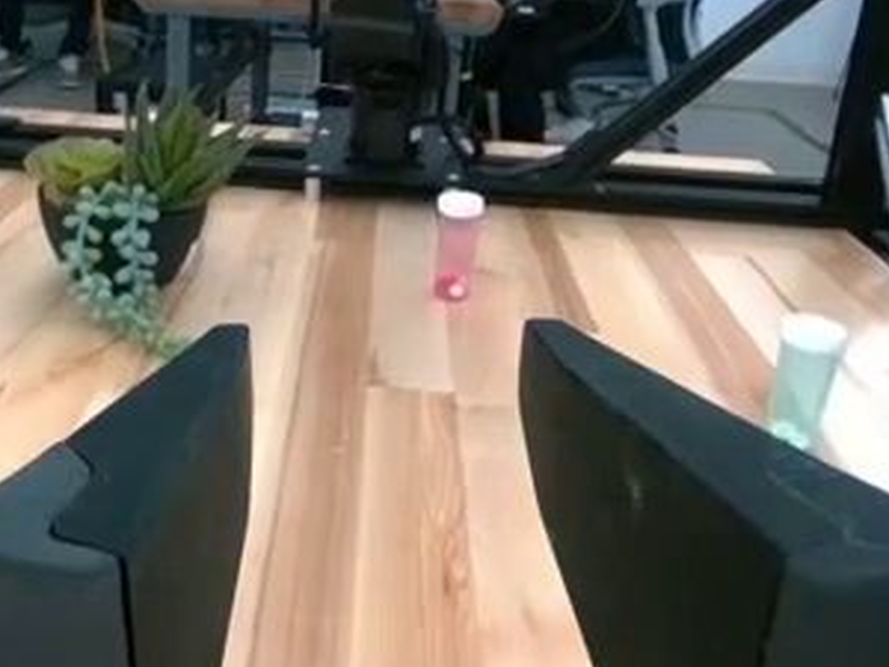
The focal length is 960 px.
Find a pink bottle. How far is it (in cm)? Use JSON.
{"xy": [463, 206], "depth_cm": 58.6}
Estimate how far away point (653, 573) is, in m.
0.074
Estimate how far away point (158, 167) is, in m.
0.548
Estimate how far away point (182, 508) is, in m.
0.071
